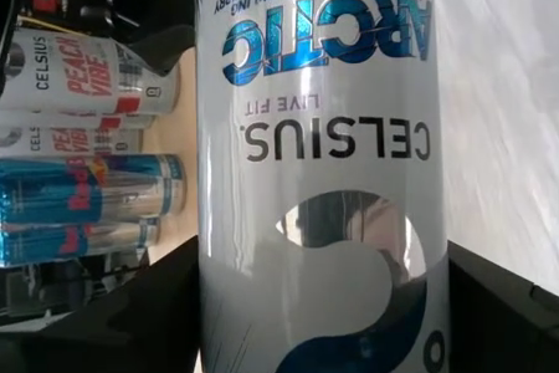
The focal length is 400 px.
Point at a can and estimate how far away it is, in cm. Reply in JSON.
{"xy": [93, 189], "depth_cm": 28.1}
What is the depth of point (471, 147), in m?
0.274
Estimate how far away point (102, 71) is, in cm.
28.5
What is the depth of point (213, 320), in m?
0.073
